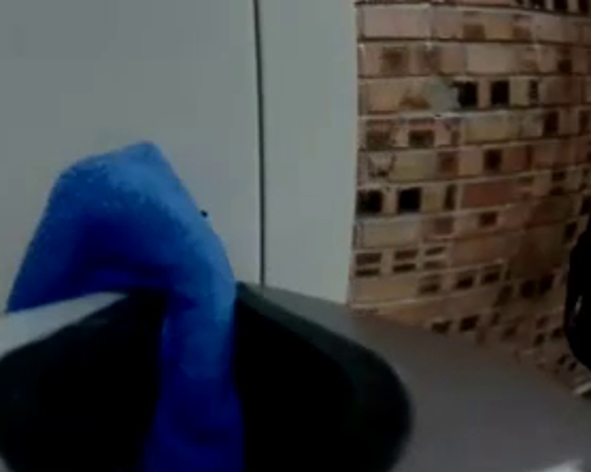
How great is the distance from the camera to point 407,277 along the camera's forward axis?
2.207ft

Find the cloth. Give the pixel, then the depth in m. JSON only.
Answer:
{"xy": [134, 224], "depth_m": 0.085}

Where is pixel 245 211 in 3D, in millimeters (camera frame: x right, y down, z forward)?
(-17, -8, 112)

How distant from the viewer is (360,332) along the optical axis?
0.081m

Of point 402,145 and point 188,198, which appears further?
point 402,145

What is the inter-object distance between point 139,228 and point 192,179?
0.028m

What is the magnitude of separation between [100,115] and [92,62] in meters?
0.019

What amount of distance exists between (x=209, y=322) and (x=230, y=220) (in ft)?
0.117

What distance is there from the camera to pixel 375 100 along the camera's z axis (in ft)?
1.662

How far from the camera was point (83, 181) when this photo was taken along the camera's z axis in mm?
80

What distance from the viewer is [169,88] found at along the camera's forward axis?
89mm

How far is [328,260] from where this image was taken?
126mm

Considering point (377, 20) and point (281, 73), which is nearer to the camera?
point (281, 73)

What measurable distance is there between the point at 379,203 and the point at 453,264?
22.8cm

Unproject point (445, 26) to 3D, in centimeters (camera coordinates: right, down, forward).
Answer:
(27.5, -32.3, 46.8)

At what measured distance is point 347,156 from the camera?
109mm

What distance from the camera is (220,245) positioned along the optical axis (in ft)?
0.321
